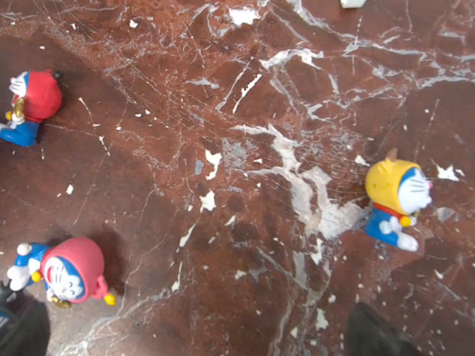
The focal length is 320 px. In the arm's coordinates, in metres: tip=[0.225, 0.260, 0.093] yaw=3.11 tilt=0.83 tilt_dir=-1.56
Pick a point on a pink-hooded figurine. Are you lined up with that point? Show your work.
Pink-hooded figurine: at (69, 270)
Going straight down, the gripper lands at: (197, 291)
Gap right in the picture ~ -0.059 m
Gap up in the picture ~ 0.012 m
Picture right, in the arm's axes = (cos(yaw), sin(yaw)) = (cos(3.11), sin(3.11)) = (-1.000, 0.032)
Picture up, in the arm's axes = (-sin(yaw), cos(yaw)) = (-0.032, -1.000)
Move = gap right * picture right + gap up * picture up = -0.059 * (-1.000, 0.032) + 0.012 * (-0.032, -1.000) = (0.059, -0.014) m
Target = tip + move = (0.225, 0.260) + (0.059, -0.014) = (0.284, 0.246) m
Distance to move = sqrt(0.059**2 + (-0.014)**2) = 0.061 m
Lined up (within 0.02 m)? 0.061 >= 0.02, so no
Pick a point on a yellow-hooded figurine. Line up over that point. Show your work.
Yellow-hooded figurine: at (394, 192)
Going straight down, the gripper lands at: (197, 291)
Gap right in the picture ~ 0.102 m
Gap up in the picture ~ 0.045 m
Picture right, in the arm's axes = (cos(yaw), sin(yaw)) = (cos(3.11), sin(3.11)) = (-1.000, 0.032)
Picture up, in the arm's axes = (-sin(yaw), cos(yaw)) = (-0.032, -1.000)
Move = gap right * picture right + gap up * picture up = 0.102 * (-1.000, 0.032) + 0.045 * (-0.032, -1.000) = (-0.103, -0.042) m
Target = tip + move = (0.225, 0.260) + (-0.103, -0.042) = (0.122, 0.218) m
Distance to move = sqrt((-0.103)**2 + (-0.042)**2) = 0.111 m
Already lined up (within 0.02 m)? 0.111 >= 0.02, so no
